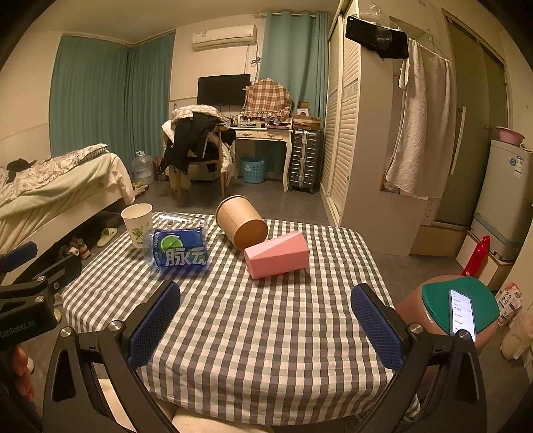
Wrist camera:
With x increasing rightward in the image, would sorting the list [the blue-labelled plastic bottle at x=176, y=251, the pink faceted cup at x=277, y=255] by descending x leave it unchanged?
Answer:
no
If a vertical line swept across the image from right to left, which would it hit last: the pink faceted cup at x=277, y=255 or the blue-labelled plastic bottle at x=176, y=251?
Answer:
the blue-labelled plastic bottle
